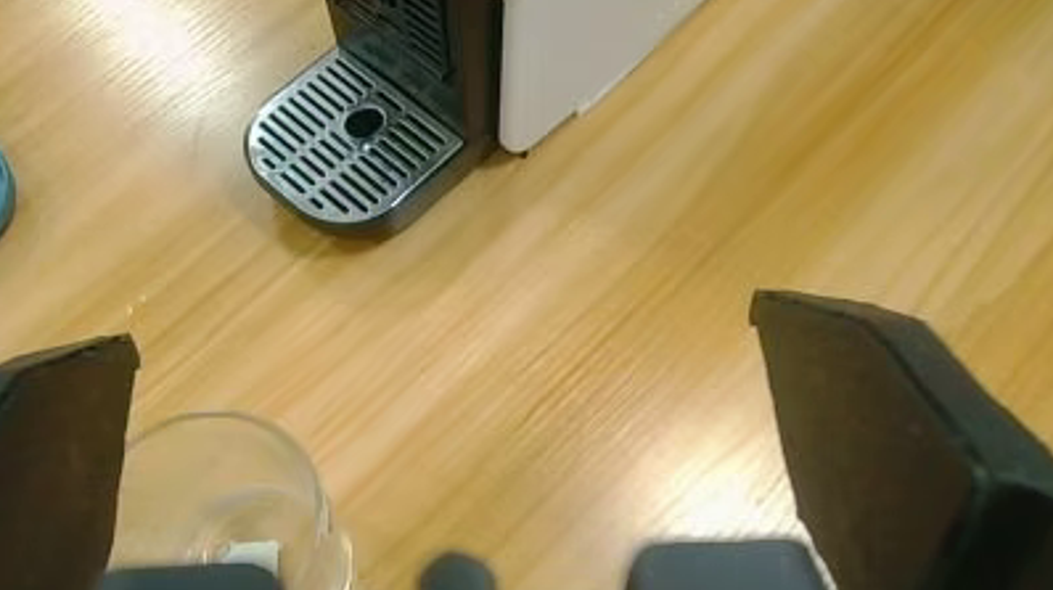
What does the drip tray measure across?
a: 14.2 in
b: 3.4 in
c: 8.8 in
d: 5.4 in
b
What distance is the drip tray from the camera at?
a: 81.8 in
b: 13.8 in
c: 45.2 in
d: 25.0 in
b
